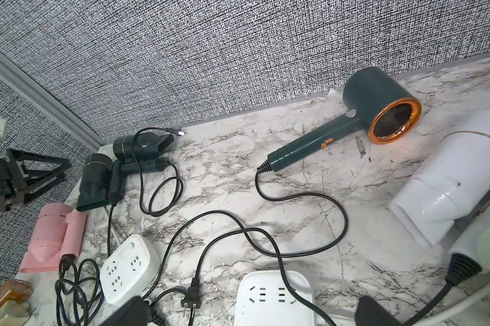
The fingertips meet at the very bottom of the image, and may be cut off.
[request] What distance is the white dryer at (x=460, y=167) from the robot's fingertips?
1. 28.0 cm 2. 13.8 cm
[reply] 1
